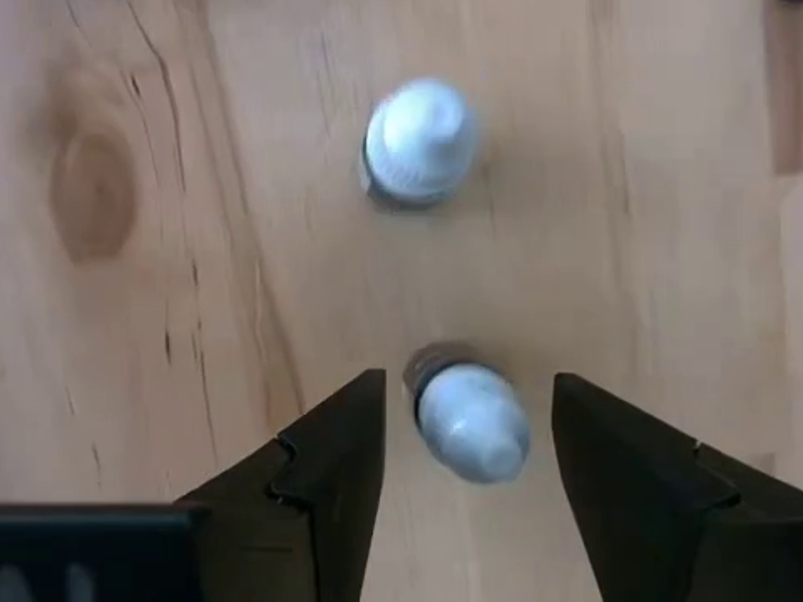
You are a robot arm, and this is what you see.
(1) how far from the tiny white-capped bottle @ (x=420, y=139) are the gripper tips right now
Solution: Looks like 5.6 centimeters.
